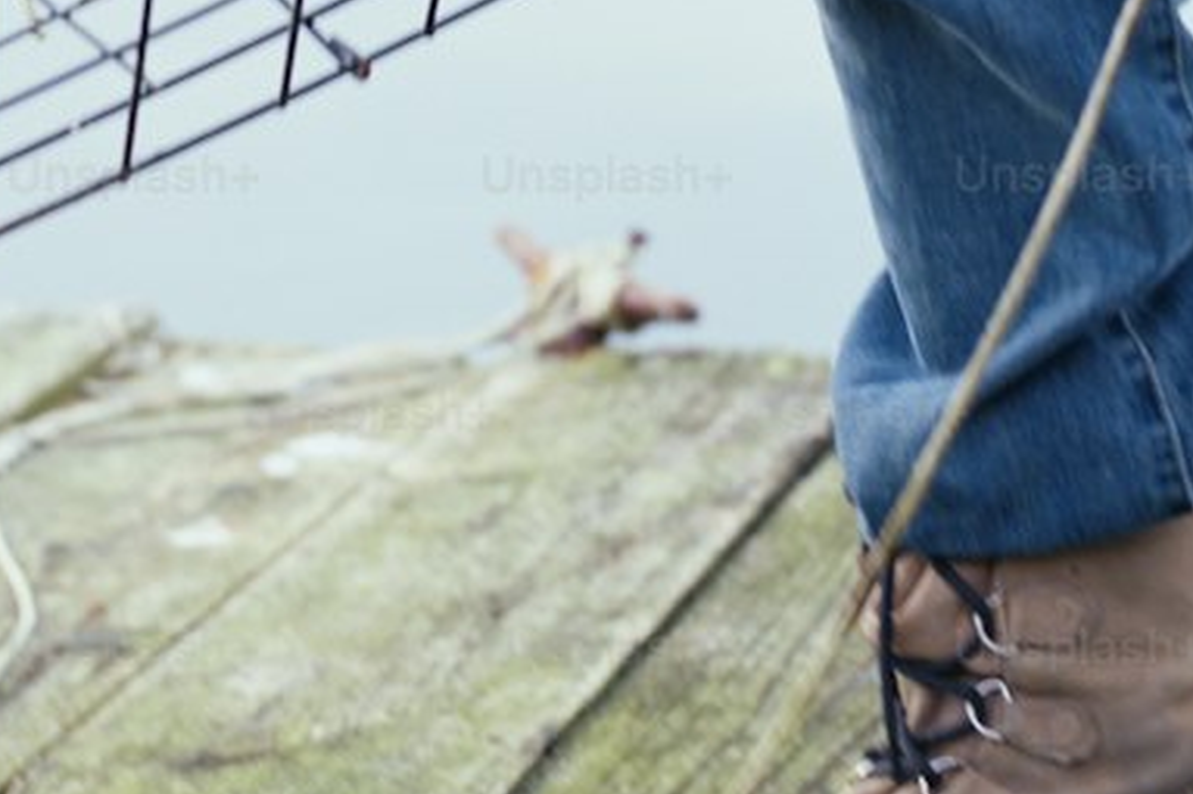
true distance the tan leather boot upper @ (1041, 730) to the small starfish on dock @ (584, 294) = 0.95 meters
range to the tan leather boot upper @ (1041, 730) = 2.27 meters
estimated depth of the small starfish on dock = 3.20 meters
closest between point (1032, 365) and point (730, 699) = Point (1032, 365)
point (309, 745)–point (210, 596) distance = 0.22 meters
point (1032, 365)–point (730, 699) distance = 0.44 meters
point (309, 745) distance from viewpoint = 2.60 meters
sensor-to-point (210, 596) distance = 2.81 meters
